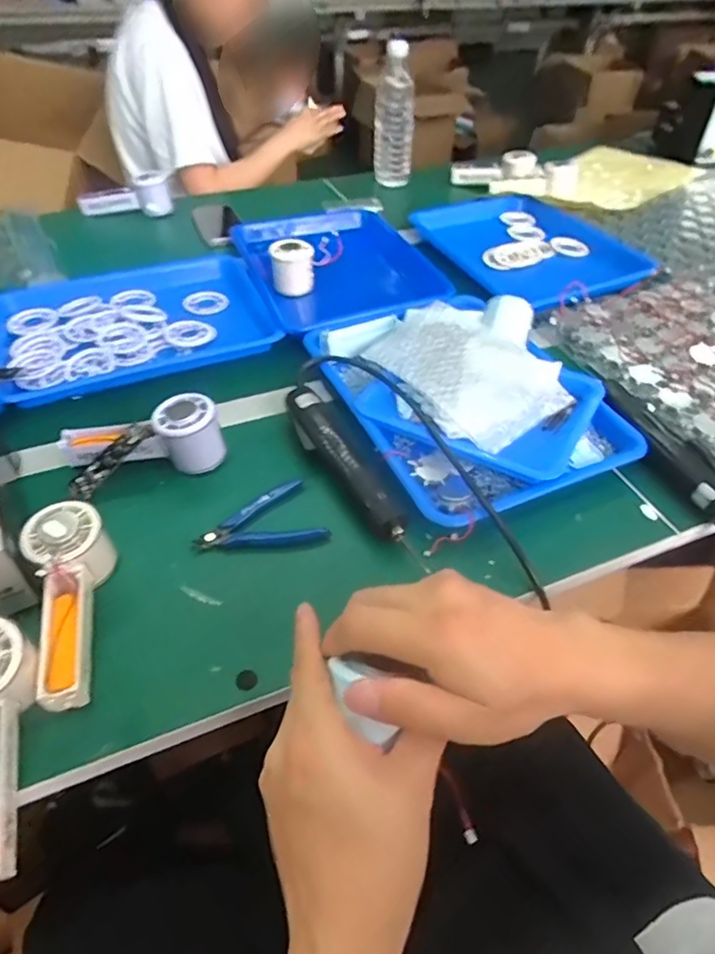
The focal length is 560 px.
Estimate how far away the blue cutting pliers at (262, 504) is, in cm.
51.4
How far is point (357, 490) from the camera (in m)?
0.524
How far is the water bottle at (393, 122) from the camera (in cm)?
109.1
